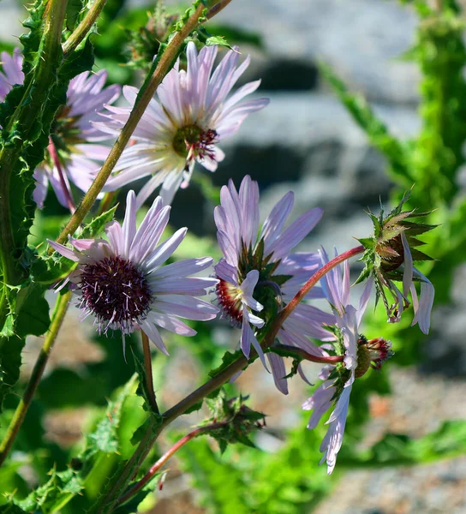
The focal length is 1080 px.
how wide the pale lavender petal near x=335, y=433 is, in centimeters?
0.6 cm
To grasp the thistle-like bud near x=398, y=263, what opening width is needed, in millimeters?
25 mm
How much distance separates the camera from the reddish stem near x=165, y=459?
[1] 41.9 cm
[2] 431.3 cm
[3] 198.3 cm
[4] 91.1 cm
[1] 41.9 cm
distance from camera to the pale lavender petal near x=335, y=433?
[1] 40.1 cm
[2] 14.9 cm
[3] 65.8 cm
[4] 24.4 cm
[1] 40.1 cm
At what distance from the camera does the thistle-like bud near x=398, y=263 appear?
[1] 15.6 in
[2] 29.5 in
[1] 15.6 in
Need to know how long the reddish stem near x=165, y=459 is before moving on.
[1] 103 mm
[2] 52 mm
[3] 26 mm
[2] 52 mm
